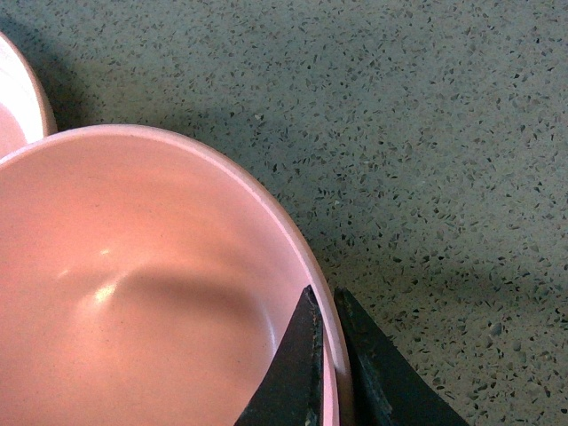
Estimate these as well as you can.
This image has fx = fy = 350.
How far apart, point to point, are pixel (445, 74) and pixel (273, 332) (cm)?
13.3 cm

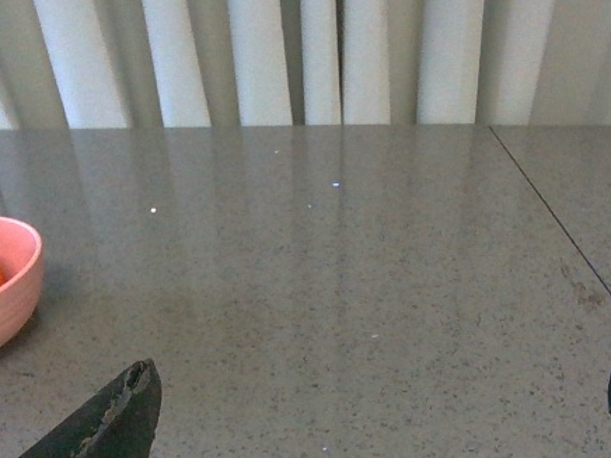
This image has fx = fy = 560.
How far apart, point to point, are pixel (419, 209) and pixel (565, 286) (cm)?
15.4 cm

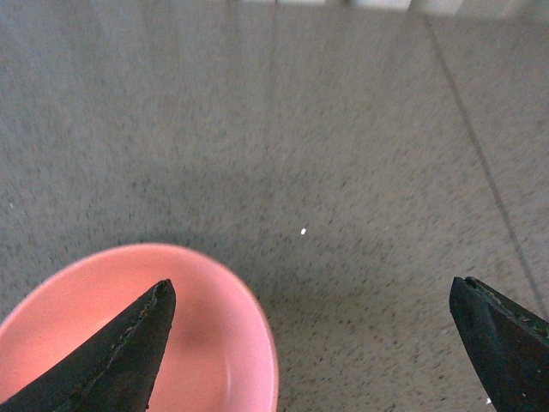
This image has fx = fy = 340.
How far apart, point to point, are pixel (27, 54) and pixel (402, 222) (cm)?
42.6 cm

